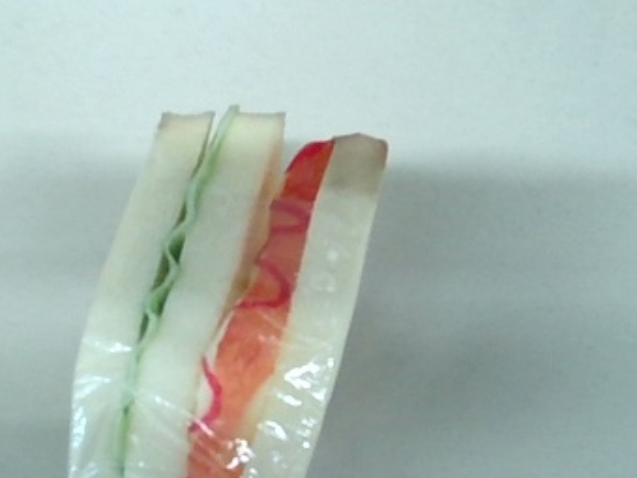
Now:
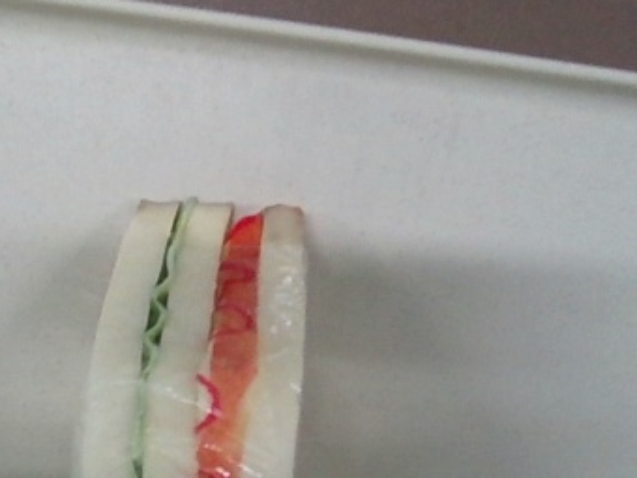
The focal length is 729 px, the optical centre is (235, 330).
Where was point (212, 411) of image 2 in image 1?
moved
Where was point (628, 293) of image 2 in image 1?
out of view
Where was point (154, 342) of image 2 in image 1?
moved
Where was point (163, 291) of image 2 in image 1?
moved
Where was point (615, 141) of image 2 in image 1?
out of view
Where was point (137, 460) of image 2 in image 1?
moved
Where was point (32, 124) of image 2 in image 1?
out of view
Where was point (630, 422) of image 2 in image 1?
out of view
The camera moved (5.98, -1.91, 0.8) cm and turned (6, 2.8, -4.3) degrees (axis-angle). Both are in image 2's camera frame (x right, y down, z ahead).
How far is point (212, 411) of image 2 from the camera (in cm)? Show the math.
Same point in image 1: it moved, so can't triangulate
Estimated depth ~ 14.8 cm
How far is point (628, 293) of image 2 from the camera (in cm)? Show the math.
Same point in image 1: out of view, so can't triangulate
Estimated depth ~ 21.1 cm
